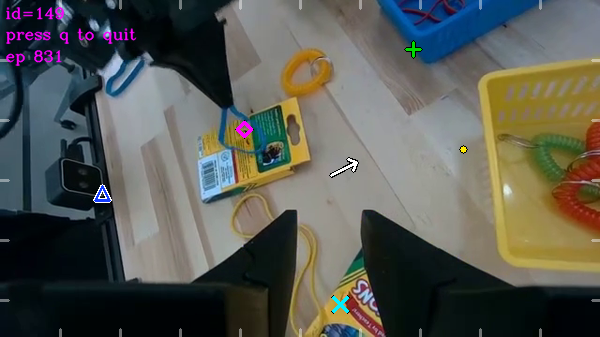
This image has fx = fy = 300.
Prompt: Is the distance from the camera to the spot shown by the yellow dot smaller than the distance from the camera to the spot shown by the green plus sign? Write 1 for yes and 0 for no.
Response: 1

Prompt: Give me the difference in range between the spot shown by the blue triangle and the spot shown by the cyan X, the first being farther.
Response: The spot shown by the blue triangle is farther by 12.5cm.

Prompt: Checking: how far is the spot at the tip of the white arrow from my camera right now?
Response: Maybe 25.8cm.

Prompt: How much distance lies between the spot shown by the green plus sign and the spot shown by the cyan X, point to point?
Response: The distance is about 22.2cm.

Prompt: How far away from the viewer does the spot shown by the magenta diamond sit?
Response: It's roughly 29.6cm from the lens.

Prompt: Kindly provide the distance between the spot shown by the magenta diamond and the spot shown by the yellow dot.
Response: Around 19.2cm.

